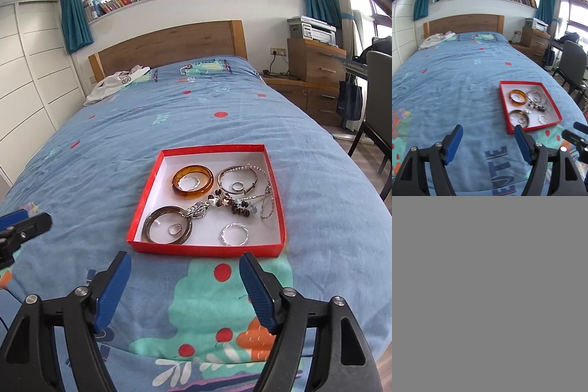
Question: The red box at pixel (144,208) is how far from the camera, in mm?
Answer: It's roughly 289 mm from the lens.

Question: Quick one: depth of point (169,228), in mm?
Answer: 278 mm.

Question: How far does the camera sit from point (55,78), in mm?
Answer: About 1180 mm.

